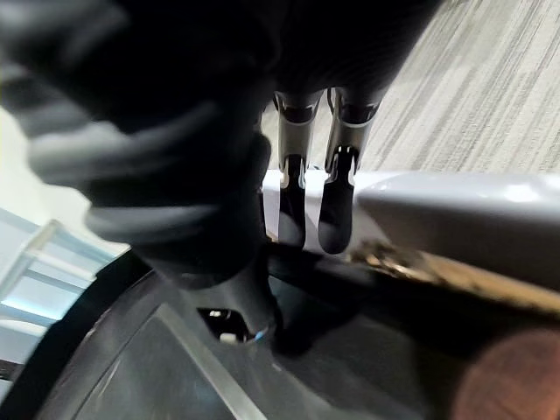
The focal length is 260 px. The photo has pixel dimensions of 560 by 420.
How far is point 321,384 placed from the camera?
10.4 centimetres

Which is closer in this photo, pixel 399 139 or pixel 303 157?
pixel 303 157

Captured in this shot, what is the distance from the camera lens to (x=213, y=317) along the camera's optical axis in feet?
0.329

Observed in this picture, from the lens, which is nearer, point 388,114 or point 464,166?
point 464,166

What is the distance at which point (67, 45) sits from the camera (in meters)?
0.035

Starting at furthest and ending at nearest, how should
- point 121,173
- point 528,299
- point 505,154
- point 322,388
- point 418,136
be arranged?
point 418,136 > point 505,154 > point 322,388 > point 528,299 > point 121,173

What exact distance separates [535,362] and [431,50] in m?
1.098

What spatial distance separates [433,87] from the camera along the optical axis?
2.567 ft

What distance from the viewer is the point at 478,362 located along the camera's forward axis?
0.256 ft

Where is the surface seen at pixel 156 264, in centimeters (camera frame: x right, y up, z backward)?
(-3.2, -1.2, -7.3)

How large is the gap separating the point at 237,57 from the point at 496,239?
9.9 cm

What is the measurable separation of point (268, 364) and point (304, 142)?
0.098m

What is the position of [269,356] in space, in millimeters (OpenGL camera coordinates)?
(-2, -61, -119)

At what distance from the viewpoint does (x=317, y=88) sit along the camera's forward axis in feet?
0.207

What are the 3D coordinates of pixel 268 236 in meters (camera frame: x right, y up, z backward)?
(-0.003, -0.009, -0.144)

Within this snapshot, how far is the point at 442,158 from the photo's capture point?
0.644 meters

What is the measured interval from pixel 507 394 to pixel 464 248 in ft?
0.163

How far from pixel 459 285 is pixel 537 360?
0.035m

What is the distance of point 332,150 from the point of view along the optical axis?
0.112 meters

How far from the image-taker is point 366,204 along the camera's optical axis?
12.0 cm

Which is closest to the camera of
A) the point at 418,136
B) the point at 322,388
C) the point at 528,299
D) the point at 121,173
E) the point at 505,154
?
the point at 121,173

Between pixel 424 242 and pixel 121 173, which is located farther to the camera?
pixel 424 242

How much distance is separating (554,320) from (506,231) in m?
0.027
